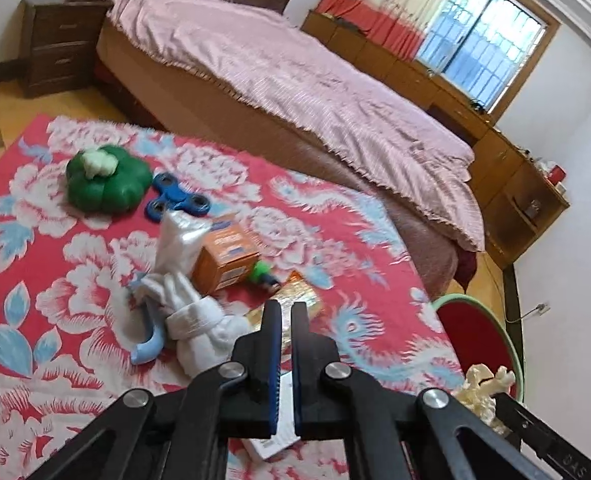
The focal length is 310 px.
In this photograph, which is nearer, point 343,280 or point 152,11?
point 343,280

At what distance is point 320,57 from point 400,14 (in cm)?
168.8

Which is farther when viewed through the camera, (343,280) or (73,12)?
(73,12)

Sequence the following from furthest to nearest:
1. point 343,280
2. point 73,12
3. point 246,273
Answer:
point 73,12
point 343,280
point 246,273

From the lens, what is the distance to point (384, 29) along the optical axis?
267.0cm

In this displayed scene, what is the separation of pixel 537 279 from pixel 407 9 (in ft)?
9.39

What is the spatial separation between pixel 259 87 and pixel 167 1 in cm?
99.7

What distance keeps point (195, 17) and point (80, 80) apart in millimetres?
698

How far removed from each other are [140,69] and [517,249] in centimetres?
281.4

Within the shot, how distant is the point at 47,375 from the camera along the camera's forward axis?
146mm

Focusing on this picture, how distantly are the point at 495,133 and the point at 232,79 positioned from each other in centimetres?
261.5

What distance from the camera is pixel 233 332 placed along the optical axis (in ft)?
0.68

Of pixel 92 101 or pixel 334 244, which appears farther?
pixel 92 101

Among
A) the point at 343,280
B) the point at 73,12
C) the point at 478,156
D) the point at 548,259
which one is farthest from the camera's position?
the point at 478,156

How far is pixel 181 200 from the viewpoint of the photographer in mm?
308

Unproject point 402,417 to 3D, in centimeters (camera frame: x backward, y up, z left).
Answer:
(-6.4, -4.4, -2.6)

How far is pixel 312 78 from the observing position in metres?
1.29

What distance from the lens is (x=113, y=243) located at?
24.4cm

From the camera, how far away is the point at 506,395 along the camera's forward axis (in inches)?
6.86

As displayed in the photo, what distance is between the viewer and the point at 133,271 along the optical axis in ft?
0.78

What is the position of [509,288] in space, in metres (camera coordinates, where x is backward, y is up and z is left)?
(-1.903, -0.370, -1.588)

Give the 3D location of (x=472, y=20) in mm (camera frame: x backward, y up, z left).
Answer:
(-2420, 2429, -1999)

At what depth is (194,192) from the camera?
13.38 inches
